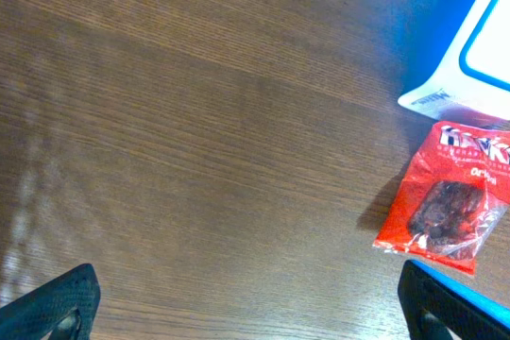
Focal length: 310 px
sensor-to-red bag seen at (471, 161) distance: 27 cm
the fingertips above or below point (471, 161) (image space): below
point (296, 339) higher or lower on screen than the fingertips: lower
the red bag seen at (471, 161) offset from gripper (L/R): right 20 cm
